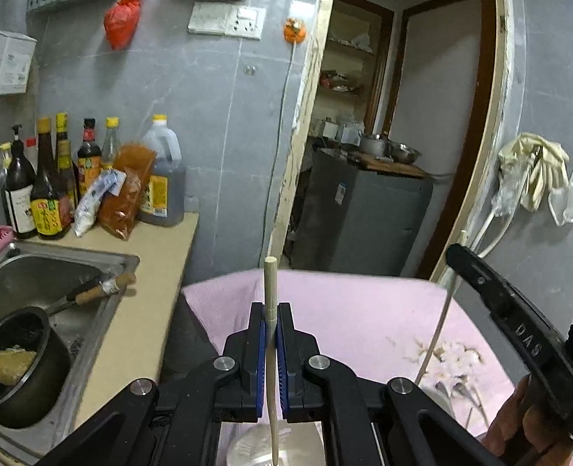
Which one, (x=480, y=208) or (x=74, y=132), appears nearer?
(x=74, y=132)

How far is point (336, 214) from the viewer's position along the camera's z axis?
1259mm

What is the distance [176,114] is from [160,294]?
1.377 feet

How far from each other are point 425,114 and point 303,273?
4.585 feet

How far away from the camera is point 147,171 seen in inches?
19.45

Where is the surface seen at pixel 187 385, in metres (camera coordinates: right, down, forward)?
(-0.029, 0.045, 0.066)

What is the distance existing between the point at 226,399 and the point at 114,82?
710mm

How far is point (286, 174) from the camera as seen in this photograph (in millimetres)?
684

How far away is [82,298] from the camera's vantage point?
33.6cm

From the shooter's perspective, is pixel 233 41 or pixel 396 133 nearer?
pixel 233 41

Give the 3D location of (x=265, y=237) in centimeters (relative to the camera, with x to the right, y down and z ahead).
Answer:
(-5.8, 1.3, 75.3)

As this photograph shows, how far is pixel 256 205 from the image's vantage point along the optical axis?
70.3 centimetres

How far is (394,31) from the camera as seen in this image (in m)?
1.46

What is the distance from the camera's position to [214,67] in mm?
520

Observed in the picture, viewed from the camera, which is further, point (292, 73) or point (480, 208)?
point (480, 208)

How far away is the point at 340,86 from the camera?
1.77 metres

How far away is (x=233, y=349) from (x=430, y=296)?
571 millimetres

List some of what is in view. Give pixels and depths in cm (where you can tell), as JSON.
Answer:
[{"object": "steel sink", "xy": [34, 270]}, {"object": "counter", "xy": [151, 287], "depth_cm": 39.5}, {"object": "pale chopstick", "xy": [270, 287]}, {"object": "pink cloth", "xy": [360, 309], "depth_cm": 45.1}]
